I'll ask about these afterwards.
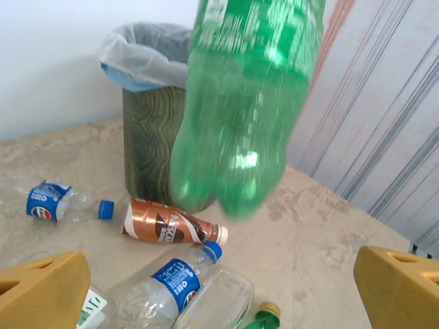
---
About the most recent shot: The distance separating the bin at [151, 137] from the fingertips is 30.8 cm.
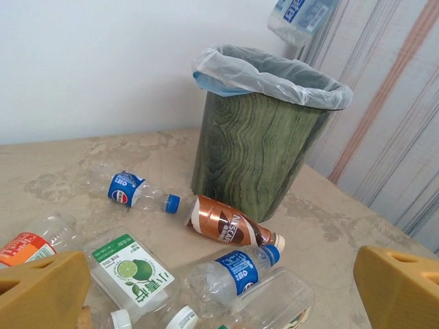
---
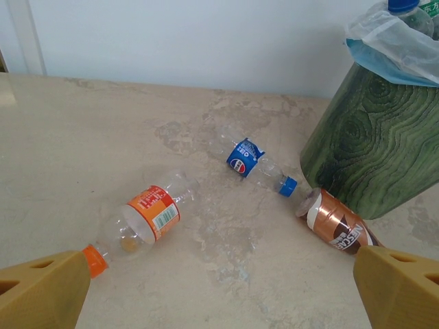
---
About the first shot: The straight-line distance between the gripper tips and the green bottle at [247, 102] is 6.1 cm.
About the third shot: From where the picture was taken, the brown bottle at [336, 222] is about 36.2 cm away.
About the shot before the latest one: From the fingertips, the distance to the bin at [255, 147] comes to 32.0 cm.
